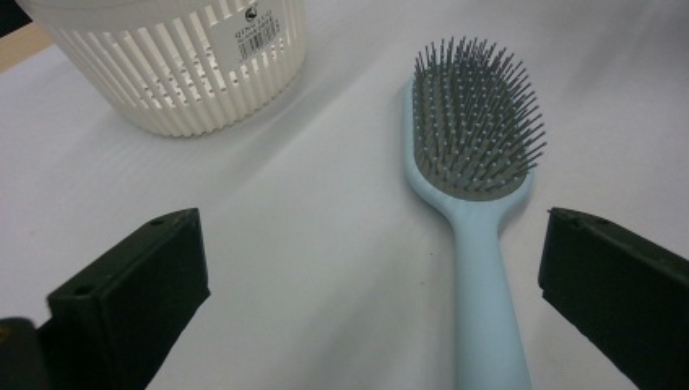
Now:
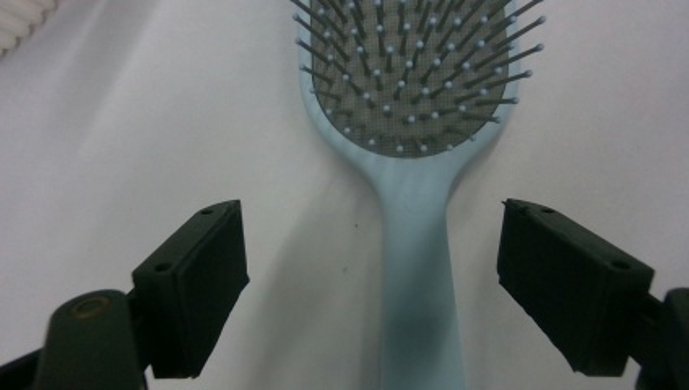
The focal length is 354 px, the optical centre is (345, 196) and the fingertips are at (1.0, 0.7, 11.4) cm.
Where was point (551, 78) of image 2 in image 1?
[553, 171]
